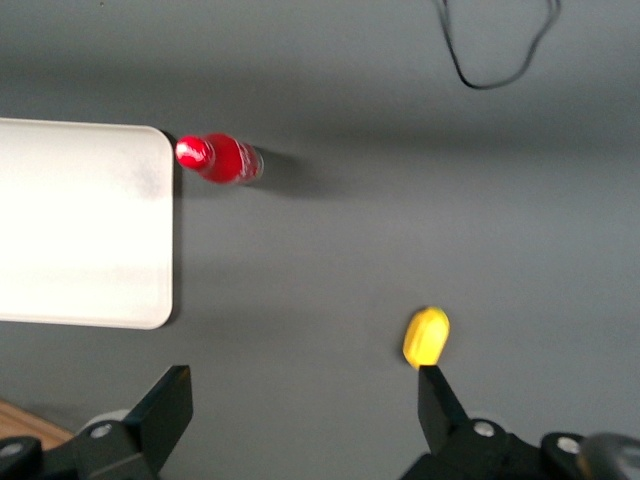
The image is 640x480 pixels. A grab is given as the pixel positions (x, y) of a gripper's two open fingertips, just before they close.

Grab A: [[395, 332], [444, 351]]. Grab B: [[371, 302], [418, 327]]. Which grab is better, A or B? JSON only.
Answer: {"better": "A", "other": "finger_hits_object"}

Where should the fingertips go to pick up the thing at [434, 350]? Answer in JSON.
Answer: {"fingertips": [[397, 329], [453, 324]]}

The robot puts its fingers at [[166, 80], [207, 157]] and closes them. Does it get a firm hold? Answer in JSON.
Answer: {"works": false, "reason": "finger_hits_object"}

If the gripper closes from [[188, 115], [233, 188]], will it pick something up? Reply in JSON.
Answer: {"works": true}

